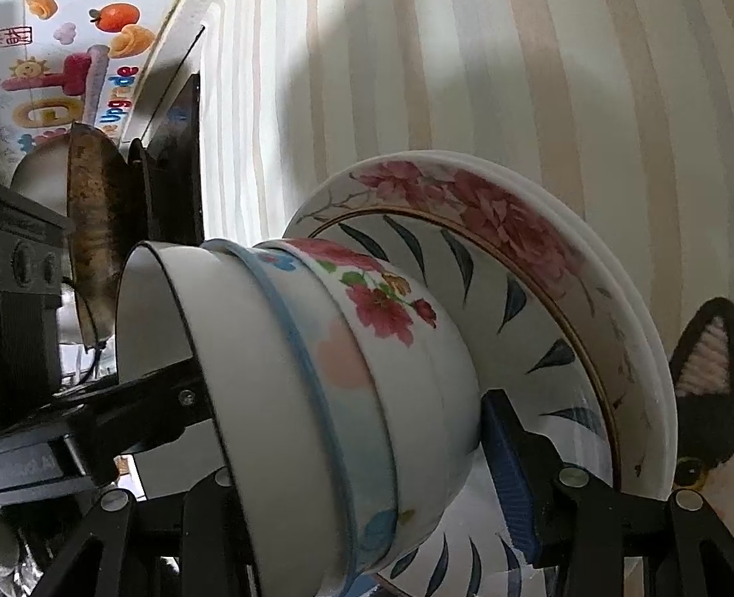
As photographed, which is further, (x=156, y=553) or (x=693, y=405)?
(x=693, y=405)

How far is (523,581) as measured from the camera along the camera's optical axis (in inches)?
4.91

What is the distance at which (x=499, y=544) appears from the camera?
140 mm

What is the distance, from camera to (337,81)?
20.4 cm

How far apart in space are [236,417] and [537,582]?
0.438 ft

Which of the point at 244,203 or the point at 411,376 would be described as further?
the point at 244,203

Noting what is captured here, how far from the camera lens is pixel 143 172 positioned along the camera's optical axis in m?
0.41

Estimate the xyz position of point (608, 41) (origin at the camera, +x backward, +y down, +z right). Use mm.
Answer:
(-97, -86, 78)

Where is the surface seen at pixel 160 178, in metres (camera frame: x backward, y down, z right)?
(-0.434, -0.144, -0.253)

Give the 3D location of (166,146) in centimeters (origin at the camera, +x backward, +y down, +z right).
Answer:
(-48.4, -20.5, -28.0)

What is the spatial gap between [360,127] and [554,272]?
0.14 metres

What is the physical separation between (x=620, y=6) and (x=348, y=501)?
166 millimetres

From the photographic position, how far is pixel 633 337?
0.08 metres

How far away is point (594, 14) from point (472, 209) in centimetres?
8.7

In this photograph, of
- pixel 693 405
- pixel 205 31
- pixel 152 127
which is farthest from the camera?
pixel 152 127

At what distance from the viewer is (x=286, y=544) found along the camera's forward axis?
0.07 meters

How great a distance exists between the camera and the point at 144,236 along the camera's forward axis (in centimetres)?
41.3

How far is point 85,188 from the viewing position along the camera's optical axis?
34.3 cm

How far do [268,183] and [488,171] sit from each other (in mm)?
207

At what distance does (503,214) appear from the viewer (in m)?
0.10

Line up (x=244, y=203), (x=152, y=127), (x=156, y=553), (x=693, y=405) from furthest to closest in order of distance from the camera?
(x=152, y=127) > (x=244, y=203) > (x=693, y=405) > (x=156, y=553)

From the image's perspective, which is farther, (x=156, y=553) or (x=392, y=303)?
(x=392, y=303)

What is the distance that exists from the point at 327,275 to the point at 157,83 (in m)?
0.58
